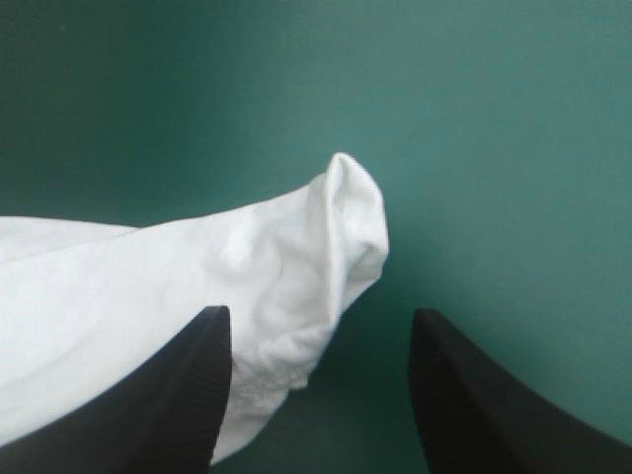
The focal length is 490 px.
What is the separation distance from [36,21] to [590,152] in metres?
0.205

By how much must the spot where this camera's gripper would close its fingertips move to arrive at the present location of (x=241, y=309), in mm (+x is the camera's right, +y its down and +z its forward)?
(-25, -2, 32)

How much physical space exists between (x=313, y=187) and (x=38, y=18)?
0.421 ft

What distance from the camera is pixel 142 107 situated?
18.0 cm

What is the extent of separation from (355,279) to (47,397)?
103 mm

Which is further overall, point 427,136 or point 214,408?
point 427,136

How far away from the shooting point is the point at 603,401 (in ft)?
0.486

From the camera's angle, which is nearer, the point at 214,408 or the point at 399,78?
the point at 214,408

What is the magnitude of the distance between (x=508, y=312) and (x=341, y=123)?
0.270 feet

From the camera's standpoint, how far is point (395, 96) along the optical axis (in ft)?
0.549

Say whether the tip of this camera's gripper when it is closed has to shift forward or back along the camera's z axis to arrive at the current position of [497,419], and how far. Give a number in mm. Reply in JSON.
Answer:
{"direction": "back", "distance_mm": 48}

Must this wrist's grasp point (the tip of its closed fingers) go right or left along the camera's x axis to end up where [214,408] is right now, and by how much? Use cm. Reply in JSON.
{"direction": "left", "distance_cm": 2.3}

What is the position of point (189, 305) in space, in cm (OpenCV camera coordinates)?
(-4.1, 3.0, 15.9)

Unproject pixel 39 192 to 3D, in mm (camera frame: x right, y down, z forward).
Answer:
(-102, -8, 181)

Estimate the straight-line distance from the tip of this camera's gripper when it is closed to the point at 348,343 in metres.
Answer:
0.041

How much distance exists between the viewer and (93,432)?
0.068 m

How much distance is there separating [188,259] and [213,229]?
0.013 metres

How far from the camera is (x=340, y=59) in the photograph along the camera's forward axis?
0.171 m

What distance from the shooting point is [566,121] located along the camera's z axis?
15.9 centimetres

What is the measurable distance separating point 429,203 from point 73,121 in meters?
0.133

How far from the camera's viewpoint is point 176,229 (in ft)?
0.550

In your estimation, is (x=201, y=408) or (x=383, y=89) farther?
(x=383, y=89)

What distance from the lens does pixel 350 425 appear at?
0.518 feet

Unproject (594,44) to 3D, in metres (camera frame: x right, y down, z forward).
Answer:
(0.091, -0.055, 0.160)

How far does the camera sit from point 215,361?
0.105 m
